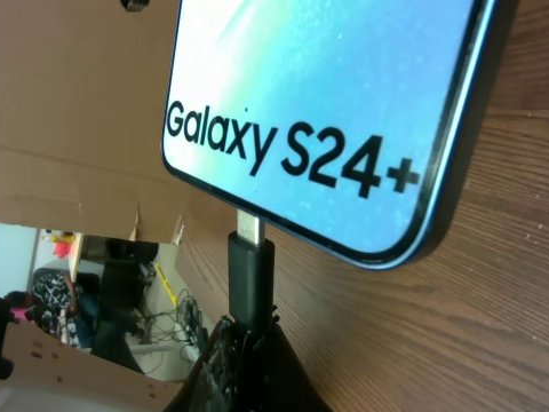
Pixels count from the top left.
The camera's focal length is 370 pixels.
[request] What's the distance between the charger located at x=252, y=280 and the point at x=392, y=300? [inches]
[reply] 12.9 in
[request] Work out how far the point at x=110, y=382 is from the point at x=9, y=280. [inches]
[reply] 131.9 in
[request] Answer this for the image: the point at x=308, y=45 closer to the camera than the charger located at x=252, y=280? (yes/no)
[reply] yes
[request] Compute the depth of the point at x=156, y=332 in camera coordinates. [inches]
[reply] 114.5 in
